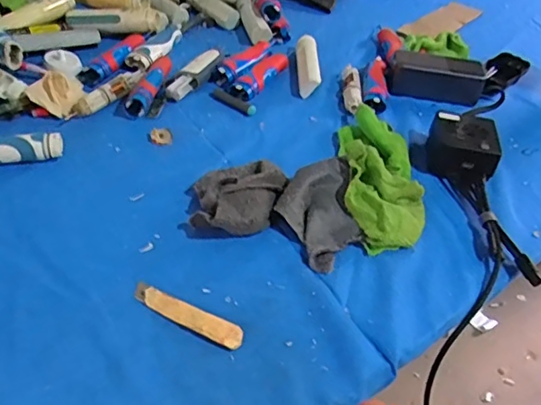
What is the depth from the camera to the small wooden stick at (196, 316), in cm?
47.4
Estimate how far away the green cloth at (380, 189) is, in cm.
62.0
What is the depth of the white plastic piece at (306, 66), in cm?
79.5
